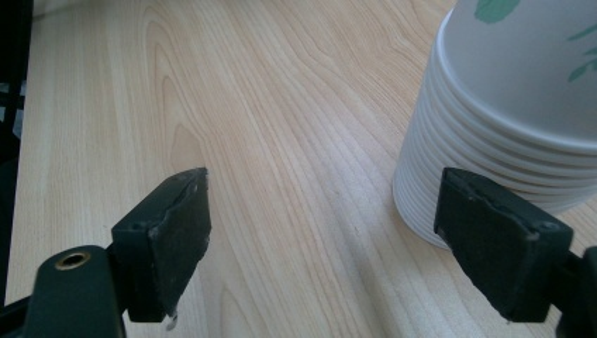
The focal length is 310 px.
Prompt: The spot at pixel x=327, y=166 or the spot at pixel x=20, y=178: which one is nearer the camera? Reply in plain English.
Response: Checking the spot at pixel x=327, y=166 against the spot at pixel x=20, y=178, the one with less depth is the spot at pixel x=327, y=166.

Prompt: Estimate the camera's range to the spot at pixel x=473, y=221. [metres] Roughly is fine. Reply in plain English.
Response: The distance between the lens and the spot at pixel x=473, y=221 is 0.08 m.

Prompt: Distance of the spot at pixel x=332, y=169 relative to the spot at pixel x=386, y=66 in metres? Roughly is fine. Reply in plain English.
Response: The straight-line distance between the spot at pixel x=386, y=66 and the spot at pixel x=332, y=169 is 0.10 m.

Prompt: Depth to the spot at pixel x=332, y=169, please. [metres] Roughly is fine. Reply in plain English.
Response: The camera sees the spot at pixel x=332, y=169 at a depth of 0.20 m.

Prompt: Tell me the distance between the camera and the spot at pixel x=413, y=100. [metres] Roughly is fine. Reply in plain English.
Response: The distance between the lens and the spot at pixel x=413, y=100 is 0.21 m.

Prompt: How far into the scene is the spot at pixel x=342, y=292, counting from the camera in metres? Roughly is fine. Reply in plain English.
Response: The depth of the spot at pixel x=342, y=292 is 0.16 m.

